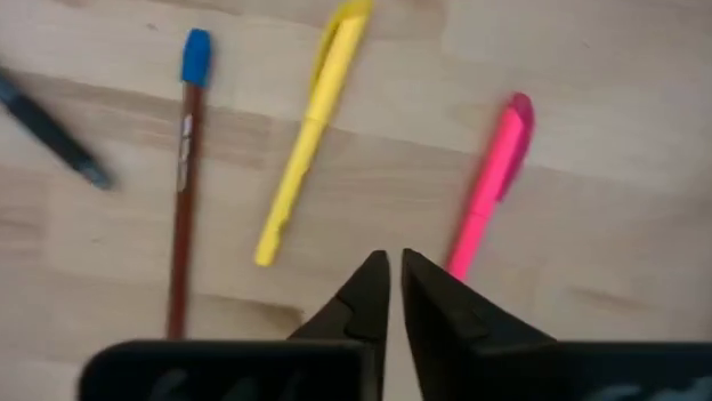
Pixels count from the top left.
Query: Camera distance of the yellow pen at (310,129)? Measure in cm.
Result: Somewhere near 17.5 cm.
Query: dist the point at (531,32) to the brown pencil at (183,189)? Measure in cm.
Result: My estimate is 19.8 cm.
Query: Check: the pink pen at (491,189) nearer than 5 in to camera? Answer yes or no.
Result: no
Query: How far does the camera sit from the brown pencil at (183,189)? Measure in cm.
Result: That's 18.0 cm.
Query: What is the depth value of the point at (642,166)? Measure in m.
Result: That's 0.203 m.
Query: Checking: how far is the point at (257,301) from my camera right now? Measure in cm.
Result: 18.9 cm.
